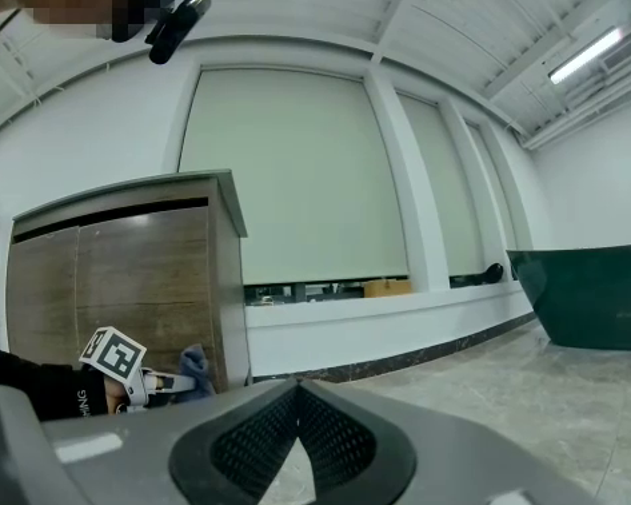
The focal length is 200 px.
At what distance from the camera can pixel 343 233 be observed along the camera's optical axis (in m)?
1.266

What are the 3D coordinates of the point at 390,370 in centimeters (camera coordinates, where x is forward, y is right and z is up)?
(94.6, 41.8, -62.9)

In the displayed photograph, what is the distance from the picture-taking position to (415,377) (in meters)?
0.832

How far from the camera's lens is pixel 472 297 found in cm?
121.8

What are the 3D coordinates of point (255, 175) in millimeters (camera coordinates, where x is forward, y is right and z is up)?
(1214, -370, 490)

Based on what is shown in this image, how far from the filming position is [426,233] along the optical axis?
1248 millimetres

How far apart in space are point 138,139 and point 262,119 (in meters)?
0.851

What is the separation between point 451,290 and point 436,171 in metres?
1.104

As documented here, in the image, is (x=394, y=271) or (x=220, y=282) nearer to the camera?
(x=220, y=282)

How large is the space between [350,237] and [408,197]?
52.4cm

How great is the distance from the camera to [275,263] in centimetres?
111.7

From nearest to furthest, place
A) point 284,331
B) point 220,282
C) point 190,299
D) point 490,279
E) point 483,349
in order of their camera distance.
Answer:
point 190,299, point 220,282, point 284,331, point 483,349, point 490,279

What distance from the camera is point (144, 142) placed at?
0.940 metres

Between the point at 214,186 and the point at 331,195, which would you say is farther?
the point at 331,195

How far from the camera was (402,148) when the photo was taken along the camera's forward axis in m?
1.391

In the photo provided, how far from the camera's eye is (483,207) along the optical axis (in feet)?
5.331

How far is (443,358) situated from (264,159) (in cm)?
169.5

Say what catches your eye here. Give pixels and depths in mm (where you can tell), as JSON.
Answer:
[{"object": "locker", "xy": [123, 293], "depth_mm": 313}, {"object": "dark green tub", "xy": [603, 293]}, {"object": "dark skirting", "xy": [406, 357], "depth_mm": 987}, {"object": "cloth", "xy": [194, 370], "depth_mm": 287}]
